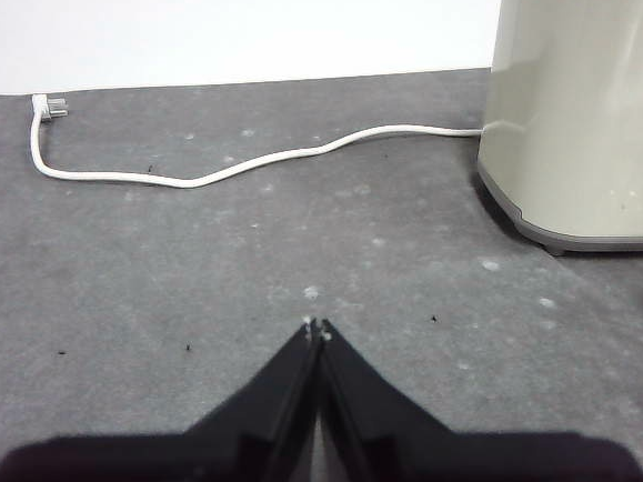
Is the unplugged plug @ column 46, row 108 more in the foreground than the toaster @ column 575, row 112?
No.
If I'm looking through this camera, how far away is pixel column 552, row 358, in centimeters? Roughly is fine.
Approximately 28 cm.
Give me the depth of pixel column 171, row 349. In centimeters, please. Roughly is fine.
Approximately 29 cm.
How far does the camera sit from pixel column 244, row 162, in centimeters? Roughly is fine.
Approximately 49 cm.
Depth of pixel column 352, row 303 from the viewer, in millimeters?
Approximately 315 mm.
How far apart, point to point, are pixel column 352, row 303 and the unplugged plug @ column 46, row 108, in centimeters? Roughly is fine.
Approximately 48 cm.
